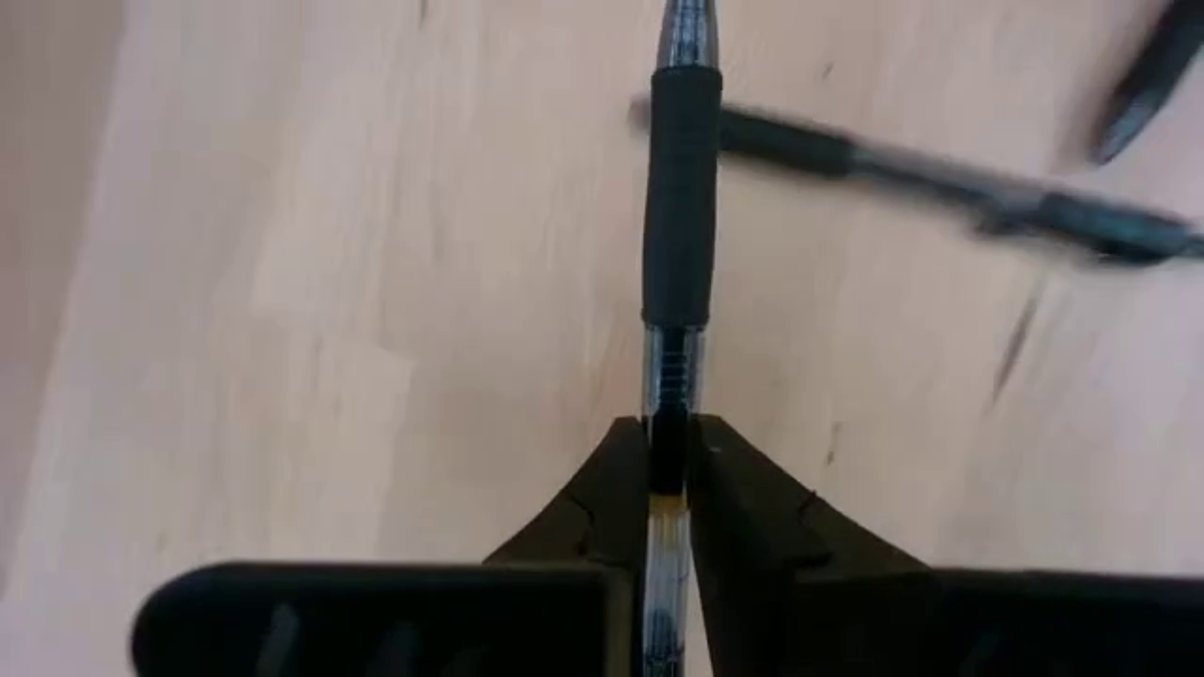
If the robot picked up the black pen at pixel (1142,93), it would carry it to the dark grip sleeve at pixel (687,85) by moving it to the left in the frame.
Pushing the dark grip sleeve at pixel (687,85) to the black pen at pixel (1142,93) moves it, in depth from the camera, farther
